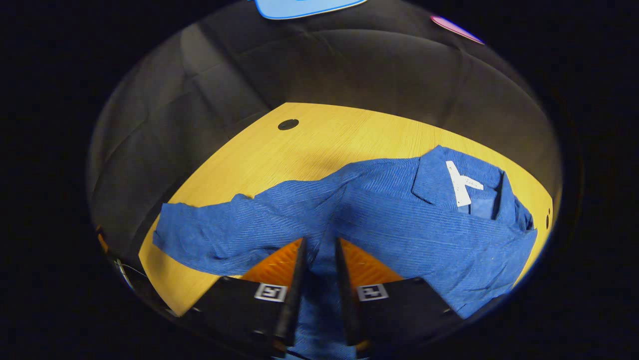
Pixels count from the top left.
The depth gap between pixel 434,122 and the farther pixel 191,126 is 9.7 inches.
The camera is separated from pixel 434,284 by 4.3 inches.
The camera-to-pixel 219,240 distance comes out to 7.6 inches.
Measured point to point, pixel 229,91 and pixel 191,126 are 12.9 inches apart.
